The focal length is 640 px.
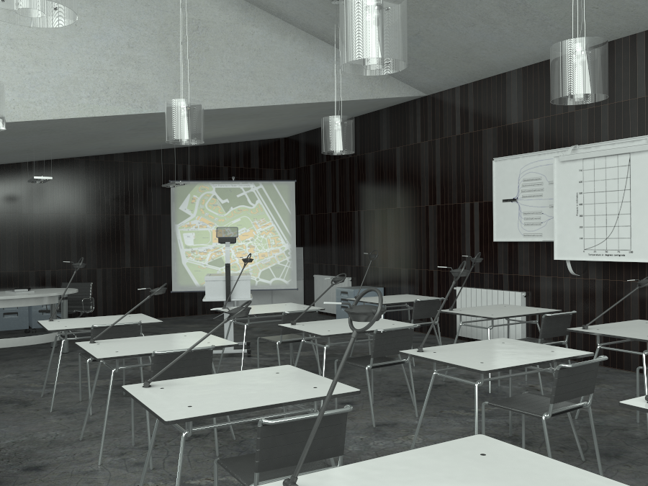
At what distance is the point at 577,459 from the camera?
383cm

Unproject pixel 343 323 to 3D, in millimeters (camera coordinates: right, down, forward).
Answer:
(158, 644, 5098)

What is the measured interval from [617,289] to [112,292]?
7551 mm

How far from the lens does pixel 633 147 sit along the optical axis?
588 cm

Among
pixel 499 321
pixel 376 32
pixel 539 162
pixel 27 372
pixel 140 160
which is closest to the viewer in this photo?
pixel 376 32

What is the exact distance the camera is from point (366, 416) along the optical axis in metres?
4.78

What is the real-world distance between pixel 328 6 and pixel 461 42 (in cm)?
153

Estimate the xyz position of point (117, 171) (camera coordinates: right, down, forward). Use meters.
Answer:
(-3.39, -1.18, 10.44)

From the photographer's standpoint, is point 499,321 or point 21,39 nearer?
point 21,39

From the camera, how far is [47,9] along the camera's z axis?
2574mm

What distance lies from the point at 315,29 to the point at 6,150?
414 centimetres

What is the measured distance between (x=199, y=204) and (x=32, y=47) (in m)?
4.43

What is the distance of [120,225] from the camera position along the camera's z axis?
412 inches

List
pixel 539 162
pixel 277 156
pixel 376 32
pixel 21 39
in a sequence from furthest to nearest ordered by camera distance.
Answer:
pixel 277 156 → pixel 539 162 → pixel 21 39 → pixel 376 32

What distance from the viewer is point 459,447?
82.5 inches

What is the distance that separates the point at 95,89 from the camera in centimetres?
641

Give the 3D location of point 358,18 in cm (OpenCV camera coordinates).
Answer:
(18, -115, 328)

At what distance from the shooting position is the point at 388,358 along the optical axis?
16.0ft

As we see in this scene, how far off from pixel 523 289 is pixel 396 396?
268 cm

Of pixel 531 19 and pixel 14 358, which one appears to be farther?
pixel 14 358

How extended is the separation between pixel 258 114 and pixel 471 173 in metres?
2.79

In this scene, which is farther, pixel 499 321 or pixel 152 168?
pixel 152 168

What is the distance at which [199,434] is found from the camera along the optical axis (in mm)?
4386
